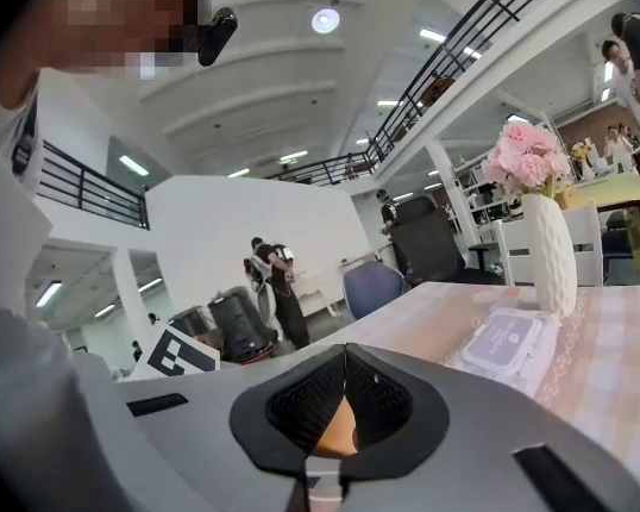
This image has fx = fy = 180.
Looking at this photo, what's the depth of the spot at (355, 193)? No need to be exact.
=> Close to 489 cm.
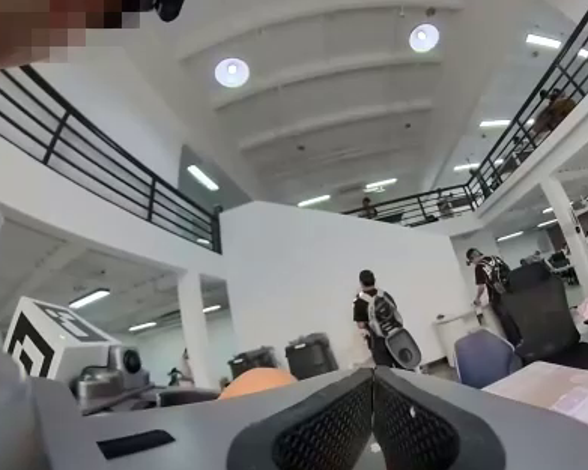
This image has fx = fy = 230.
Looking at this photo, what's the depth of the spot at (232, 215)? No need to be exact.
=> Close to 437 cm.
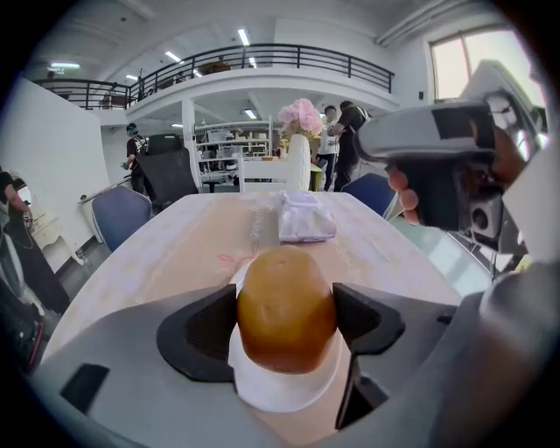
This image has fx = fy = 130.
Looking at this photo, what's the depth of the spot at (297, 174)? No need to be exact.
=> Close to 37 cm.
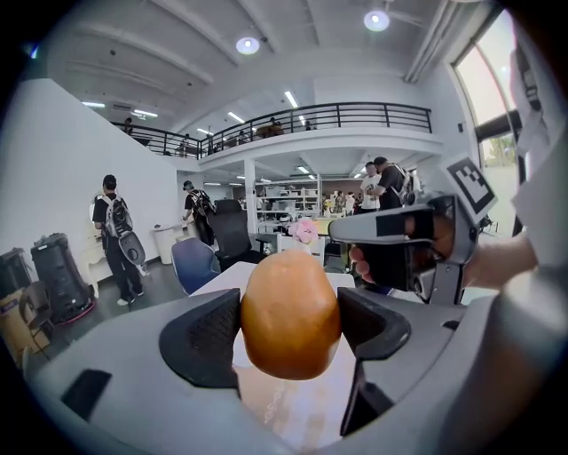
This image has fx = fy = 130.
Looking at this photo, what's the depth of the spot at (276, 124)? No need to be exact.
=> Close to 340 cm.
